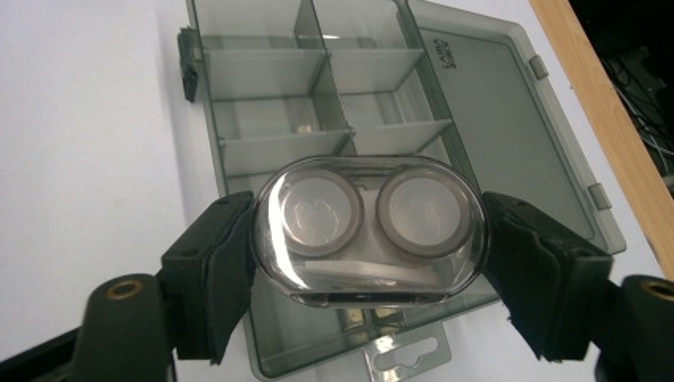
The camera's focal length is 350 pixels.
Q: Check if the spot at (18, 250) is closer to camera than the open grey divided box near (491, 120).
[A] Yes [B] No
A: A
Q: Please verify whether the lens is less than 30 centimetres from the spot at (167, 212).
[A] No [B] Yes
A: B
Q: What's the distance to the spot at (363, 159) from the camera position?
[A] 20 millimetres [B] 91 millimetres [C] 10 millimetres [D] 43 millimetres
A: B
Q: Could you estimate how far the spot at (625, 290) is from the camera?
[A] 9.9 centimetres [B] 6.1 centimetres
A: B
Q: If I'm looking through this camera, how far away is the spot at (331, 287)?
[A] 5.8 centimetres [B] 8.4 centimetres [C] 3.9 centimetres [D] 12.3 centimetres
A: B
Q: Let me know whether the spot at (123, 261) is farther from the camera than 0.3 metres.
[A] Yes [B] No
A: B
